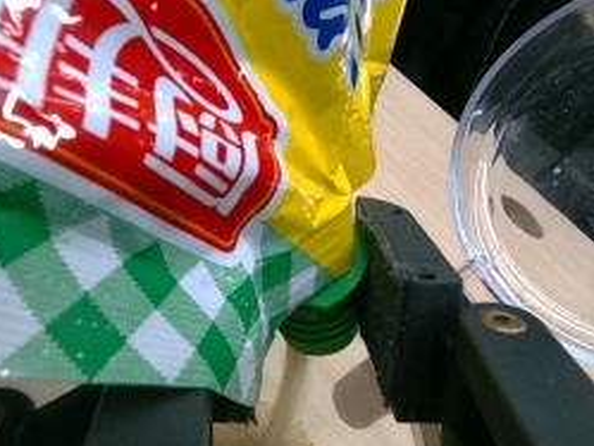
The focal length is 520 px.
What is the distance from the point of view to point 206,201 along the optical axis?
0.063m

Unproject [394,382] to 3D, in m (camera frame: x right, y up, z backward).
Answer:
(0.015, -0.025, -0.082)

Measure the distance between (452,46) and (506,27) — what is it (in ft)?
0.711

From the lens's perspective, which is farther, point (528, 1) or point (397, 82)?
point (528, 1)

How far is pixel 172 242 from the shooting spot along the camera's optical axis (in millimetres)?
61

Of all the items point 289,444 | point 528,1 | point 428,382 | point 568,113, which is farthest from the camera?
point 528,1

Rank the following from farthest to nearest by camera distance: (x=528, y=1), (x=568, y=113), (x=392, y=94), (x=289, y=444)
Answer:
(x=528, y=1), (x=392, y=94), (x=289, y=444), (x=568, y=113)

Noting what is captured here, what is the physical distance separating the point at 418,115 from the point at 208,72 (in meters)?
0.456

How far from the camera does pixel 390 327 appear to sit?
82 millimetres

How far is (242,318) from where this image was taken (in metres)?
0.069

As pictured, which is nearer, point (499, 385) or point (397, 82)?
point (499, 385)

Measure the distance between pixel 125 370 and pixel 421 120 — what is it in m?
0.467

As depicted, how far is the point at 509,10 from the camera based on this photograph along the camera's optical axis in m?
1.767

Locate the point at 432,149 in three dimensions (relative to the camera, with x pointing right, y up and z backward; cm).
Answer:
(11.7, 6.5, -45.9)

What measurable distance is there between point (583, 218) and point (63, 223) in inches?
4.72

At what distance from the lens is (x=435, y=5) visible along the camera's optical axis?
6.179 ft

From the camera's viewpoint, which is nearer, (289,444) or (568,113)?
(568,113)

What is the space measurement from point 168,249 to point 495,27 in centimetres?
200.7

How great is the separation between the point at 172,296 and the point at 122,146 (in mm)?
19

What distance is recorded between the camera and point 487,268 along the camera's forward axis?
0.413 feet

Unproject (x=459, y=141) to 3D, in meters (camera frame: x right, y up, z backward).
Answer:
(0.038, 0.019, -0.125)

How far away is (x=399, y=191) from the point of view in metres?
0.371

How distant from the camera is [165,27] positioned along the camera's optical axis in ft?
0.189
